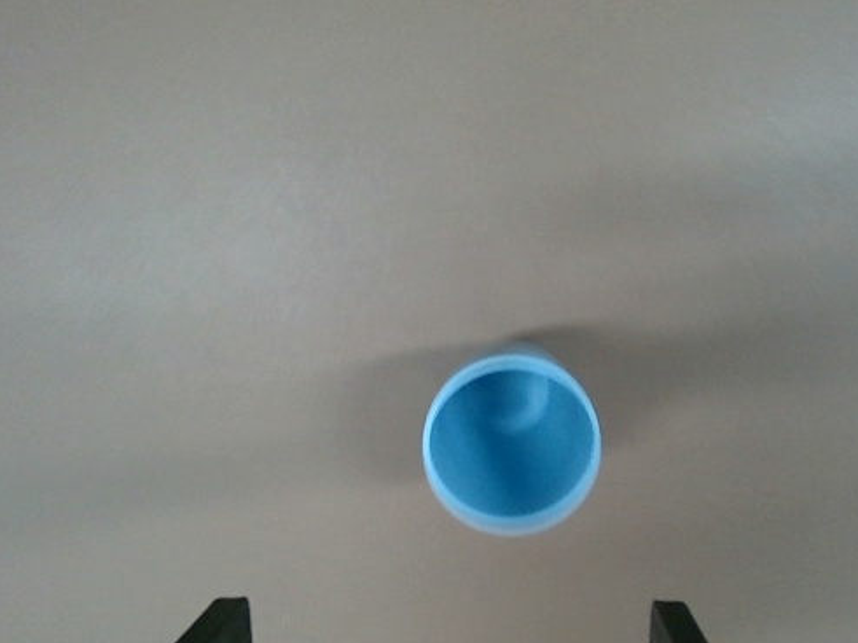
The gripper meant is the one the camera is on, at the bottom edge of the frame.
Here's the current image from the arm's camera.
Quick check: fingertips to the blue cup at (512, 428), along the approach axis, how far? -> 0.229 m
Lateral shift needed to align the end effector with the blue cup at (512, 428)? -> Right 0.021 m
In the gripper frame, what's the up/down move from the current aim to the blue cup at (512, 428)? -> Up 0.017 m
